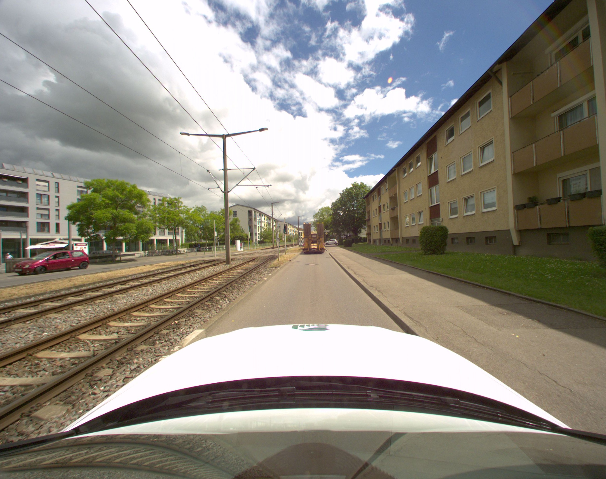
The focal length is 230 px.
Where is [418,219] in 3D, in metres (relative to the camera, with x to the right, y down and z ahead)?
(11.13, -1.89, 22.65)

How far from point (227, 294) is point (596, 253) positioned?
9.78 m

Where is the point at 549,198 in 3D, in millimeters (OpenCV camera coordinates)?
(10076, -1622, 9446)

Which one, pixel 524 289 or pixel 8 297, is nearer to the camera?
pixel 524 289

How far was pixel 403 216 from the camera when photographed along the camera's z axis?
87.5ft

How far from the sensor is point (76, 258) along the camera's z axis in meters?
16.3

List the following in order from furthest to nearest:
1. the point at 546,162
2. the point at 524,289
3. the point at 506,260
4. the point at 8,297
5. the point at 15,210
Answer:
the point at 15,210
the point at 546,162
the point at 506,260
the point at 8,297
the point at 524,289

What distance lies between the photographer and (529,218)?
10.5 m

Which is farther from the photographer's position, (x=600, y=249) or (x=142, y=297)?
(x=142, y=297)

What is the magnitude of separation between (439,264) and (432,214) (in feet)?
37.4

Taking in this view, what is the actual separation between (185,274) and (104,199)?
14365 millimetres

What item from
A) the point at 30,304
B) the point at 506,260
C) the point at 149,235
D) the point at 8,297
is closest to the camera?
the point at 30,304

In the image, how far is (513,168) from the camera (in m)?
11.2

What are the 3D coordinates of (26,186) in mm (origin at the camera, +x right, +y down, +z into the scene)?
(-53881, -9722, 43566)

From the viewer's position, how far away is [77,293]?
26.2ft

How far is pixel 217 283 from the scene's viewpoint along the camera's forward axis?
9.69 meters

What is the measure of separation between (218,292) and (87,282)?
687 cm

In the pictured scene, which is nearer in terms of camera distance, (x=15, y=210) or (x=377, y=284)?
(x=377, y=284)

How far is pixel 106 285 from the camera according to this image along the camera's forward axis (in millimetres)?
9170

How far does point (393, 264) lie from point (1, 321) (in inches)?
536

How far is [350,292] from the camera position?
21.9 feet

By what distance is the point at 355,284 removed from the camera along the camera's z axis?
780 centimetres

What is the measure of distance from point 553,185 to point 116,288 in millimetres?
19761
